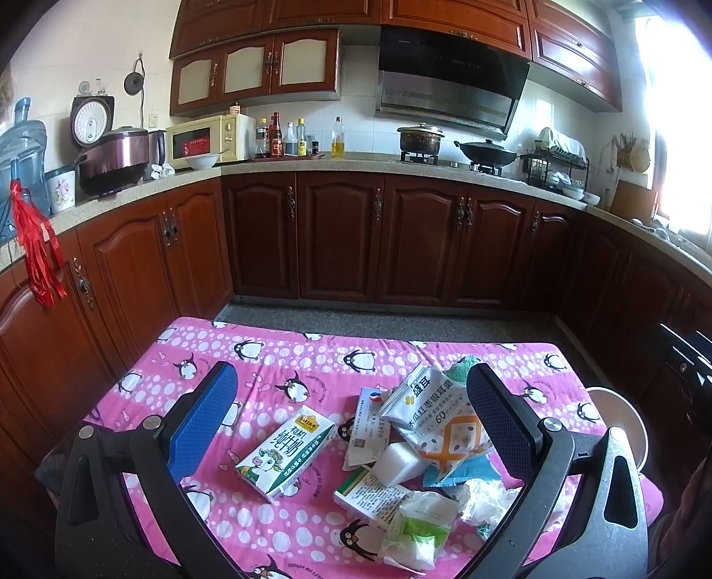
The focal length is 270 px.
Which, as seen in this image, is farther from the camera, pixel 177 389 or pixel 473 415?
pixel 177 389

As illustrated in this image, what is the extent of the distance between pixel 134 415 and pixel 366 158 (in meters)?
1.56

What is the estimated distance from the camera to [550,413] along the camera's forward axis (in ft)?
1.03

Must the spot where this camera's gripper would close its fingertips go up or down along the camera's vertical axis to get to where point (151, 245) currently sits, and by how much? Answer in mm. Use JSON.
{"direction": "up", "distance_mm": 194}

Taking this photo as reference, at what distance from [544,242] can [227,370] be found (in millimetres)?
1613

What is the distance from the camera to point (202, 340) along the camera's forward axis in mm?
446

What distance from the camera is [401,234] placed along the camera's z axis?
127.2 centimetres

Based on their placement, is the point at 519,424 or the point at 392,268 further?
the point at 392,268

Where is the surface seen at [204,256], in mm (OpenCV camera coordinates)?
(-674, -159, 1119)

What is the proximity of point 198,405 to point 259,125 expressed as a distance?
163.4 cm

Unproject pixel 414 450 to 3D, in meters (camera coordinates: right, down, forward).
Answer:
(0.062, 0.160, 0.238)

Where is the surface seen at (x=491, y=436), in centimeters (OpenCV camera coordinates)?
(5.3, 5.5, 8.4)

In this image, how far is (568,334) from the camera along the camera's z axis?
128.3 centimetres

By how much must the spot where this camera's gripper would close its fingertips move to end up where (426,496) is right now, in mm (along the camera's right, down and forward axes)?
(69, 154, 64)

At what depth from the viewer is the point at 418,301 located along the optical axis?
144.3 centimetres

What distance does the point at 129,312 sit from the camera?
25.82 inches

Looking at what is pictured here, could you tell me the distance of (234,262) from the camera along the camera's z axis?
136.9 cm

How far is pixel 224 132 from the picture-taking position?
1198mm

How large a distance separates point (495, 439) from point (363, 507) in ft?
0.66

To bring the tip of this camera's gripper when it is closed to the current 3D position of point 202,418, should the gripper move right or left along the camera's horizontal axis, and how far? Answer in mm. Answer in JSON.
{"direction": "left", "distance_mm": 53}

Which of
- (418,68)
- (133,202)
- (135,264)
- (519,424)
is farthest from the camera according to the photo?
(418,68)

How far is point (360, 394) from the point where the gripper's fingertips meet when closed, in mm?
245

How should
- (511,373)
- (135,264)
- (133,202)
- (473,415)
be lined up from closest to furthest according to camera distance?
(473,415), (511,373), (133,202), (135,264)

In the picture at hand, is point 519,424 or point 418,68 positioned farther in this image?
point 418,68

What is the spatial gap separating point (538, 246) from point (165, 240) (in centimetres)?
175.9

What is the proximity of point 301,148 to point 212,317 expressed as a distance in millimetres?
1052

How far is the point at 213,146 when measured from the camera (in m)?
1.22
